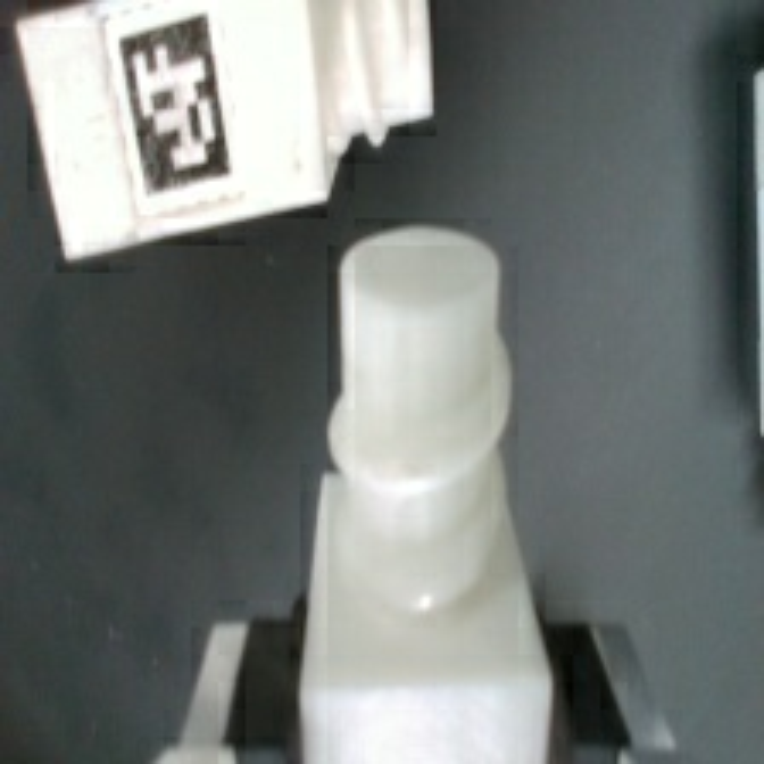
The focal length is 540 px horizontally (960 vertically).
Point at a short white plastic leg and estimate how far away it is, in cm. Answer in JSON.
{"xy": [158, 117], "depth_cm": 11.8}
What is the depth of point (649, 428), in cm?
16.9
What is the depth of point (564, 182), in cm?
15.2
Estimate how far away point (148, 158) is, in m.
0.120
